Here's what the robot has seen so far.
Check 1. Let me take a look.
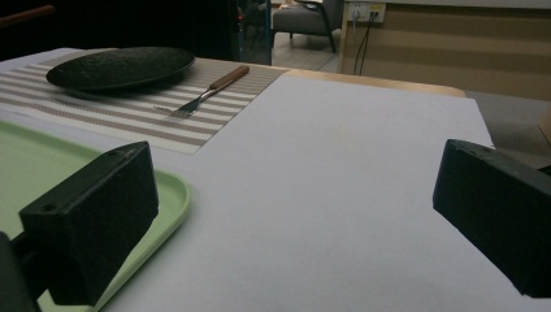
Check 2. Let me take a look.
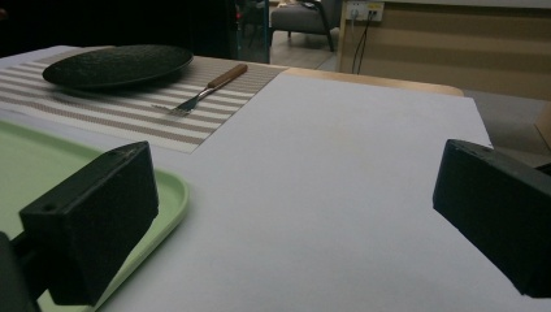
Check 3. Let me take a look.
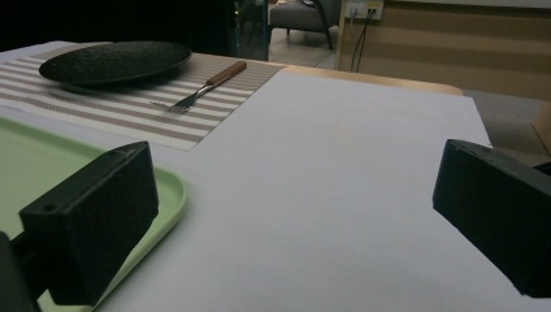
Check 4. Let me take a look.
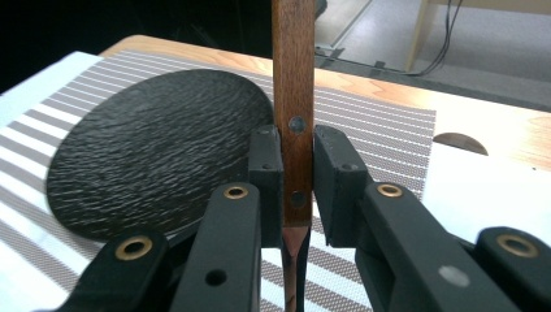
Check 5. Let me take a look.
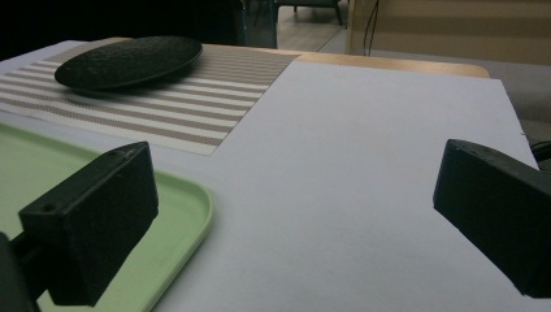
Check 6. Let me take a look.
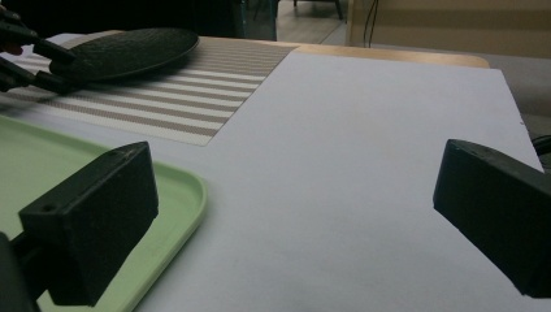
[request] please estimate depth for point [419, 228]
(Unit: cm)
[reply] 17.5
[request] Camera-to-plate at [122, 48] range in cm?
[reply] 45.8
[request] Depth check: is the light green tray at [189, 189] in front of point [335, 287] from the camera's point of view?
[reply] no
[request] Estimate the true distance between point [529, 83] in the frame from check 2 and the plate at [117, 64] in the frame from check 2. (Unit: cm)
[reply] 162.5
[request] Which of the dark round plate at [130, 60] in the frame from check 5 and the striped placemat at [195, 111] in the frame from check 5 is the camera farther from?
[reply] dark round plate
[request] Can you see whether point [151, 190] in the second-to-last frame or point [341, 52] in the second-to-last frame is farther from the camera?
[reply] point [341, 52] in the second-to-last frame
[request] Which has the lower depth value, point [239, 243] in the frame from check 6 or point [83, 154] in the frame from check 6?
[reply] point [239, 243] in the frame from check 6
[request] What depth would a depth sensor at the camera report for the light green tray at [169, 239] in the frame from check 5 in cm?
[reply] 18.7
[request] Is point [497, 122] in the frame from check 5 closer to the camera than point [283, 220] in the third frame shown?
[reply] no
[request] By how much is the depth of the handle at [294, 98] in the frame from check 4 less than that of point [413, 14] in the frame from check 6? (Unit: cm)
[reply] 121.5
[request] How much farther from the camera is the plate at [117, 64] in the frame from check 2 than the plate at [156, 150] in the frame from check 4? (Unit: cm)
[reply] 19.3
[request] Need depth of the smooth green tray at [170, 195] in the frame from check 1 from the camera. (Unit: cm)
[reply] 21.3
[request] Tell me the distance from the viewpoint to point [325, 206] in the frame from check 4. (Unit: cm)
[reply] 8.8
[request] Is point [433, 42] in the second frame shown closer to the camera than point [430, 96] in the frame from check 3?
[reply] no
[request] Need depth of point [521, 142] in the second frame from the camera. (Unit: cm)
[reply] 160.6
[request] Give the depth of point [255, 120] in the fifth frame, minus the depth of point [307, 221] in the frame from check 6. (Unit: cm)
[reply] 11.9
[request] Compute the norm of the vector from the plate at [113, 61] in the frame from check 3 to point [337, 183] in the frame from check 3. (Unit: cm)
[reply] 42.2
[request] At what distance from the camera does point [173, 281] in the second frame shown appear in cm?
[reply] 15.9
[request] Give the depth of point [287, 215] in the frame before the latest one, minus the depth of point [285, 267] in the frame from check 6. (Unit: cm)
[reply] 4.0
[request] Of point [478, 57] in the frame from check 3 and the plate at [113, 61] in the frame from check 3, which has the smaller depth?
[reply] plate at [113, 61] in the frame from check 3
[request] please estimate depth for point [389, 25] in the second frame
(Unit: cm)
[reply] 136.0
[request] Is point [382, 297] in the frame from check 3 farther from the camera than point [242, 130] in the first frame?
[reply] no
